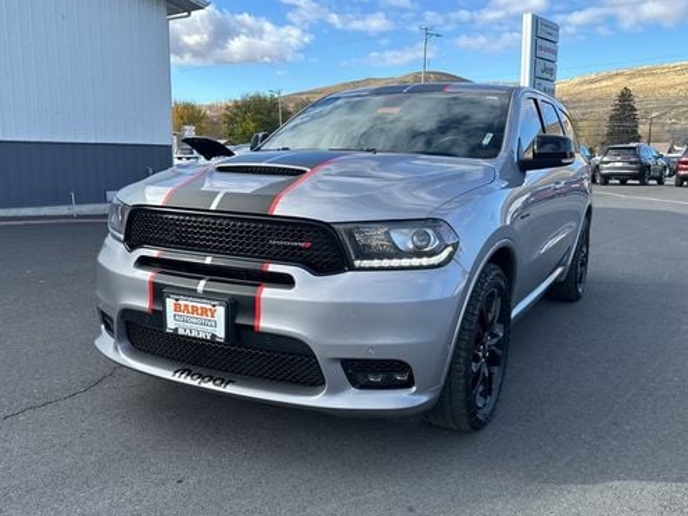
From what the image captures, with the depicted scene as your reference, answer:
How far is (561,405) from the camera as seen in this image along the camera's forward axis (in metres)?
3.60

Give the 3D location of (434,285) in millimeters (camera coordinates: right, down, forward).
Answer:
(370, 110, 2664)

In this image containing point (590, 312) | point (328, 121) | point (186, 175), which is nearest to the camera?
point (186, 175)

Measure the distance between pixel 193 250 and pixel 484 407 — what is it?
1.63 m

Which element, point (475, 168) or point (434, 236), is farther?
point (475, 168)

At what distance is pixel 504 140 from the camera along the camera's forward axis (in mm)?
3796

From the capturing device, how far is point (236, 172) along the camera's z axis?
3.20m

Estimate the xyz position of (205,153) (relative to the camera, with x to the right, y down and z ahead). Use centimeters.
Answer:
(-96, -72, 459)

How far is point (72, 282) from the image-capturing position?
654 cm

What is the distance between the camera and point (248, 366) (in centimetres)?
281

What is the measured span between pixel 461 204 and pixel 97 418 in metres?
2.09

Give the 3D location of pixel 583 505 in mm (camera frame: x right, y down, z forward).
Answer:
(967, 1000, 2610)

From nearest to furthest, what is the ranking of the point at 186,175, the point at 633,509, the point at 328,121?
1. the point at 633,509
2. the point at 186,175
3. the point at 328,121

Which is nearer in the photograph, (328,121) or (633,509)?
(633,509)

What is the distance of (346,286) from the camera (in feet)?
8.54

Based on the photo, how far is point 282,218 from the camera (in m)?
2.70

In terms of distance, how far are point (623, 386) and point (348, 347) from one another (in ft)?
7.05

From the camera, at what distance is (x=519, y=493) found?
8.87 feet

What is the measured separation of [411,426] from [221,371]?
1032 mm

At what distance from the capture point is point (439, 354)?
272 cm

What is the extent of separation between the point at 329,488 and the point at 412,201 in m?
1.25

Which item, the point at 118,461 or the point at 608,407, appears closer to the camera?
the point at 118,461

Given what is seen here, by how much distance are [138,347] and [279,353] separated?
0.85 metres
